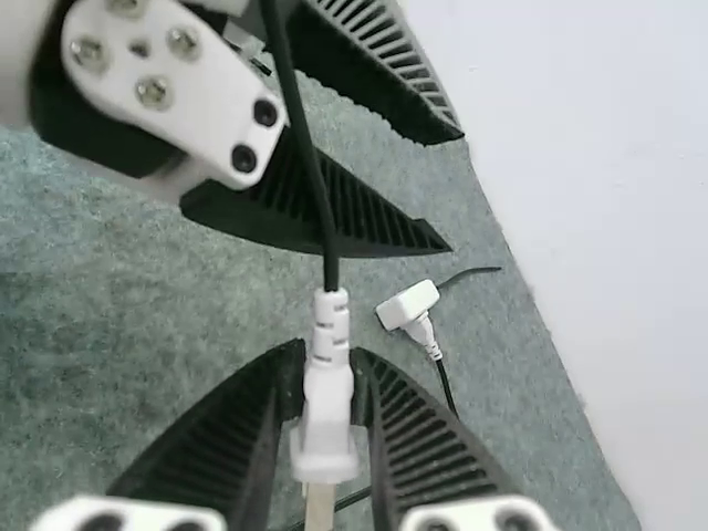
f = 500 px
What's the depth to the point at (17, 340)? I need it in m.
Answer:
approx. 0.233 m
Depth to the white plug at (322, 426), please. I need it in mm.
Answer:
approx. 104 mm
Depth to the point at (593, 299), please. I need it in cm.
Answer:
approx. 47.9 cm
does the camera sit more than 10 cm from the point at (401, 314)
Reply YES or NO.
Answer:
YES
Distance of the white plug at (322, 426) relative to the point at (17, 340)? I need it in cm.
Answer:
approx. 20.0 cm
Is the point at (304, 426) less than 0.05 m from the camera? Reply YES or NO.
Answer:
NO
